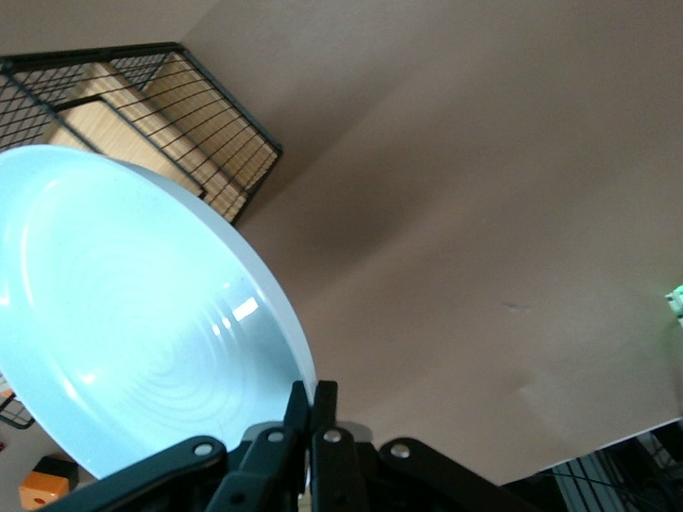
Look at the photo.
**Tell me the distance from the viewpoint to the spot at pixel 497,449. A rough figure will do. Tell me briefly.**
732 mm or so.

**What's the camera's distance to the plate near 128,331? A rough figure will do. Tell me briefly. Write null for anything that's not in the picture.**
Around 201 mm.

